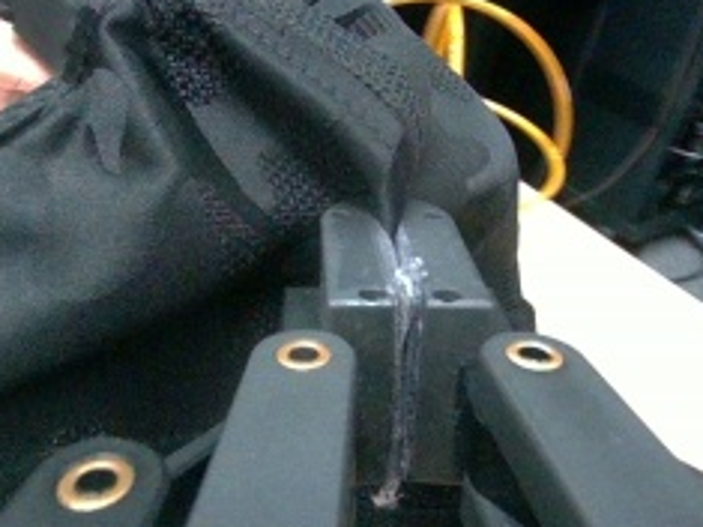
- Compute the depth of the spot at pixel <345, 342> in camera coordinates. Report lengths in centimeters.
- 7.7cm
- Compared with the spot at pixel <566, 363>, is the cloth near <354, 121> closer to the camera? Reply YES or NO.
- NO
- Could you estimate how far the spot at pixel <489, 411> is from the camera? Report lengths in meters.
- 0.073m
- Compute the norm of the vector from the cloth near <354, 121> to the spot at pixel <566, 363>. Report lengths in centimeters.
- 5.8cm
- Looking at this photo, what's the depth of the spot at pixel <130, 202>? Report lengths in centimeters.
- 10.3cm
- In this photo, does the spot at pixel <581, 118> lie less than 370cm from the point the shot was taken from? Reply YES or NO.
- YES
